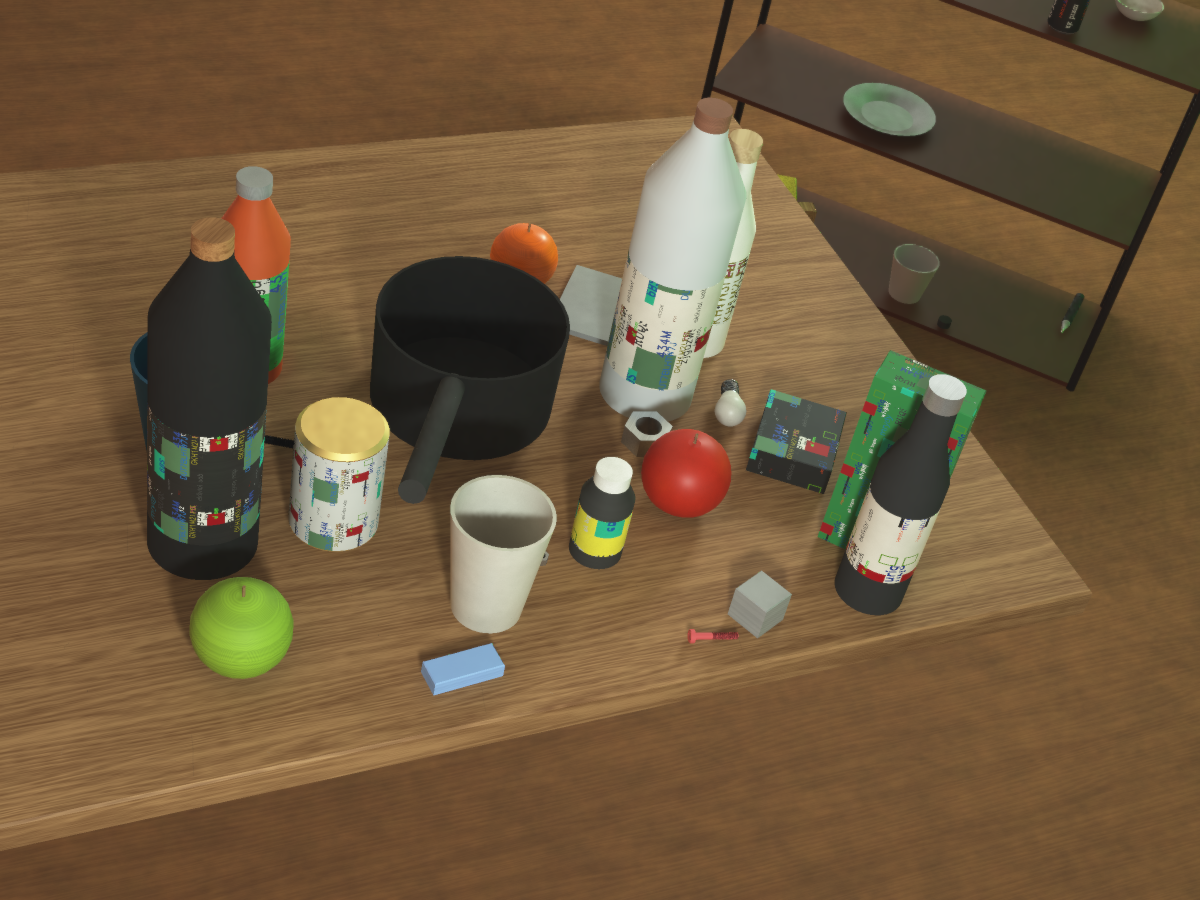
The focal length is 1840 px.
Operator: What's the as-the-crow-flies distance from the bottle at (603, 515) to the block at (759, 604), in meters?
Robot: 0.15 m
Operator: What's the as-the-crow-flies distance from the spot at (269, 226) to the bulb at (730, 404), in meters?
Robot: 0.45 m
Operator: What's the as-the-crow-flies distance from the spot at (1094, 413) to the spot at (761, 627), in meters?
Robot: 1.97 m
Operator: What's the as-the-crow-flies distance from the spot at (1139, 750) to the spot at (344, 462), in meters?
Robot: 1.70 m
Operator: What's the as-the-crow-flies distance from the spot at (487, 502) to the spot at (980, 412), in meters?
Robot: 1.96 m
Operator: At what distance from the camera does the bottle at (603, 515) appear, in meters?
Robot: 1.50 m
